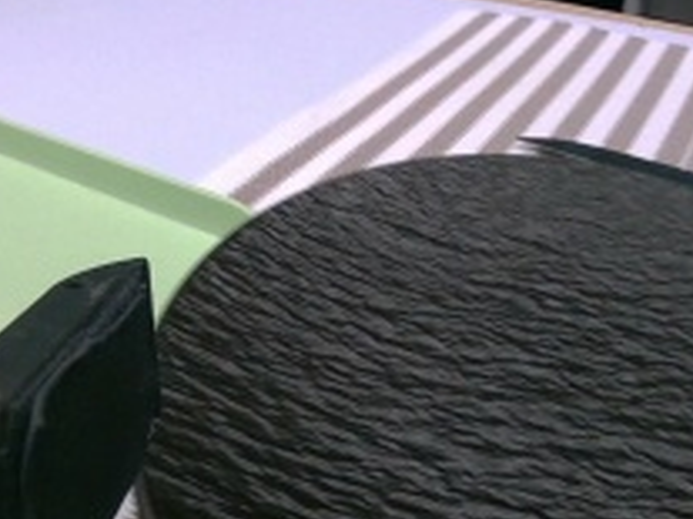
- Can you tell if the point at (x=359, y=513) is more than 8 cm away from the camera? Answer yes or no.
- yes
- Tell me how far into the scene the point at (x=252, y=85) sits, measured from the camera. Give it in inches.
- approximately 14.4 in
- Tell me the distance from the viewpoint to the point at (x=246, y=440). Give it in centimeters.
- approximately 16.9 cm
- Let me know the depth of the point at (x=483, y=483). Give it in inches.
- approximately 6.6 in
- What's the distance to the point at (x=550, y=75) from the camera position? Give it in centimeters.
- approximately 37.3 cm
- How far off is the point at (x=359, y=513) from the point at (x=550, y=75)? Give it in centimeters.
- approximately 28.2 cm
